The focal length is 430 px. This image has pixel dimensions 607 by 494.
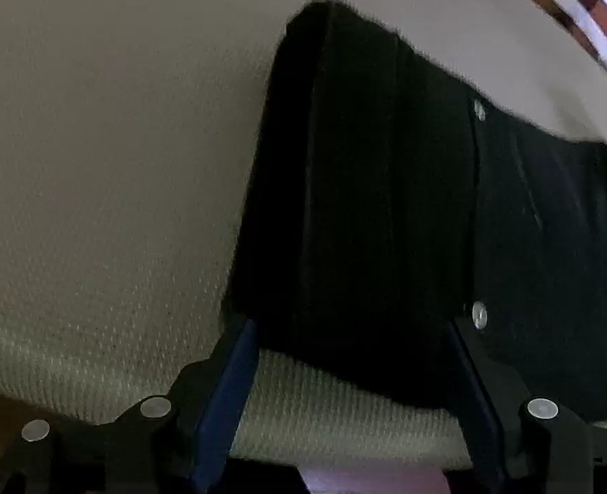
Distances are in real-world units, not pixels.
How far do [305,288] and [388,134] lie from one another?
75 mm

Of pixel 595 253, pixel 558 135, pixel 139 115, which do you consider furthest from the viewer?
pixel 558 135

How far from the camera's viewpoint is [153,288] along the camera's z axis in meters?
0.15

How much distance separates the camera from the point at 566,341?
0.21 metres

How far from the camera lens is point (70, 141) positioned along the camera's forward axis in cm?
15.3

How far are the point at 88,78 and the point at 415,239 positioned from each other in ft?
0.52

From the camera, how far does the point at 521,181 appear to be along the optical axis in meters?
0.22

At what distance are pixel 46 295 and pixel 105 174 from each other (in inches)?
2.10

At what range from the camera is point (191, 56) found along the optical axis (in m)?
0.19

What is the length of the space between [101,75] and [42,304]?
103mm

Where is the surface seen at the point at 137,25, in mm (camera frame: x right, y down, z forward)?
(-86, -108, 182)

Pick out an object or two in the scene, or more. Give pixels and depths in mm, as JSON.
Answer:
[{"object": "beige mat", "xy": [36, 91], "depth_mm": 151}]

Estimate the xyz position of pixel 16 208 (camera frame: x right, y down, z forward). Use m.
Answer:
(-0.111, -0.012, 0.136)

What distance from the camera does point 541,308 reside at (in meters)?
0.20

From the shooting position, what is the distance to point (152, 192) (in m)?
0.16

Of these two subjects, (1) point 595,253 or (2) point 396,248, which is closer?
(2) point 396,248

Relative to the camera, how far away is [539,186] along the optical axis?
0.757 ft

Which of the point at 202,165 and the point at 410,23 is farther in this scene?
the point at 410,23
